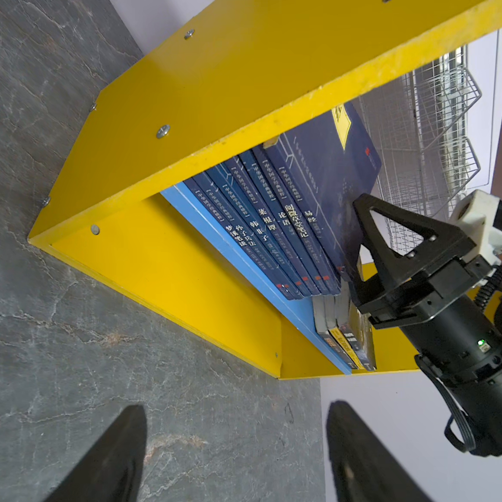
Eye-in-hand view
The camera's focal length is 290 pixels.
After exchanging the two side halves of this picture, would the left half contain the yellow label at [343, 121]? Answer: Yes.
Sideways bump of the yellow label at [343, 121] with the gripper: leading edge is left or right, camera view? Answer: Right.
